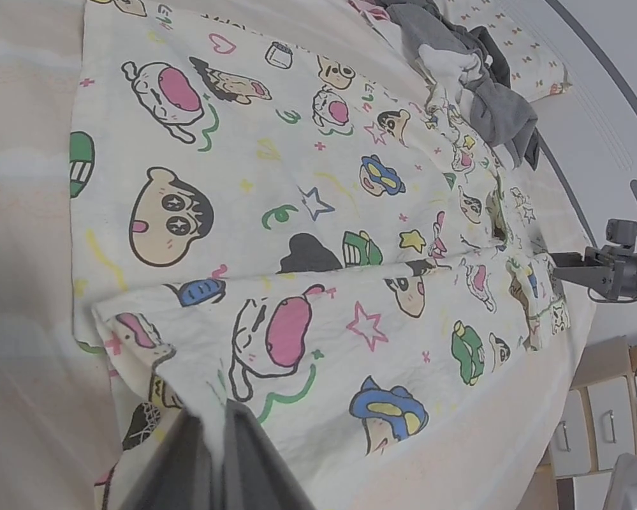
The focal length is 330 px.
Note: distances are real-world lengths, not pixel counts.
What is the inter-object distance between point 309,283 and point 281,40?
230 mm

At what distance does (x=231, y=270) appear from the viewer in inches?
5.48

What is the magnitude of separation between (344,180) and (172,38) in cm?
15.0

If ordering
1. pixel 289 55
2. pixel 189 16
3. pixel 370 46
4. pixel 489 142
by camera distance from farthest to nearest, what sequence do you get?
pixel 489 142 > pixel 370 46 > pixel 289 55 > pixel 189 16

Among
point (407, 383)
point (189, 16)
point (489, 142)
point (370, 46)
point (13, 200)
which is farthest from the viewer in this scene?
point (489, 142)

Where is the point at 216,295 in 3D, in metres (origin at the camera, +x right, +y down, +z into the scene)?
(-0.036, 0.015, 0.115)

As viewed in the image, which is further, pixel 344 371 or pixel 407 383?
pixel 407 383

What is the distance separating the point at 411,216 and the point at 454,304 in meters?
0.075

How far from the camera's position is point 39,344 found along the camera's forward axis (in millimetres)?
86

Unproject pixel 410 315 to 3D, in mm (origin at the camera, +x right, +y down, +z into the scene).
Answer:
(51, 32, 184)

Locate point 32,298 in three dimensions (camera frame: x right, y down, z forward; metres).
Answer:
(-0.100, 0.018, 0.089)

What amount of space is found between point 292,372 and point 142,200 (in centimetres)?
9.3

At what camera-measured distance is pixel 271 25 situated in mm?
283

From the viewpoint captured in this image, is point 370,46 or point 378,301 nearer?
point 378,301

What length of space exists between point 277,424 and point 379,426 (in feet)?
0.161

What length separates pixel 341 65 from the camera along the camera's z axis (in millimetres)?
294

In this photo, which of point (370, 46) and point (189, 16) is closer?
point (189, 16)

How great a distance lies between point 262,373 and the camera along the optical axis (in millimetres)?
112

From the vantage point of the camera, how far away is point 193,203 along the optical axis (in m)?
0.142

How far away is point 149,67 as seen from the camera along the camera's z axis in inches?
5.86

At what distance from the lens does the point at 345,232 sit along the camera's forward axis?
200mm

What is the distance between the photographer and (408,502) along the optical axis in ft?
0.548

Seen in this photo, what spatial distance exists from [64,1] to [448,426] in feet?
1.267
